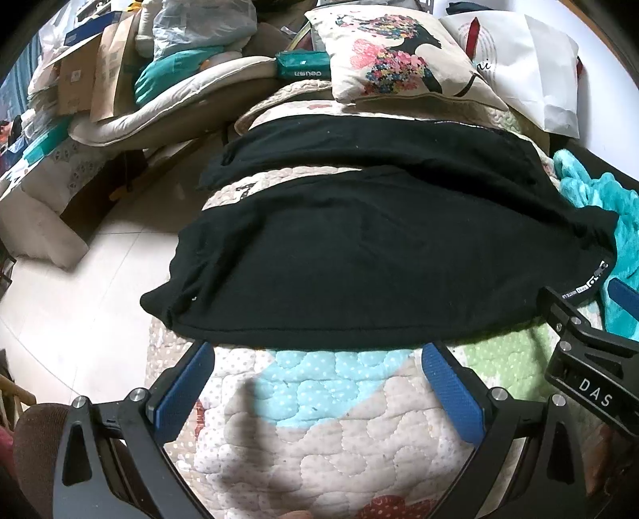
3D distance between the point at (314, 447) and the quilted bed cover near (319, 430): 1.0 cm.
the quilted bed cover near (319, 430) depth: 10.8 cm.
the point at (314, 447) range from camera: 10.2 cm.
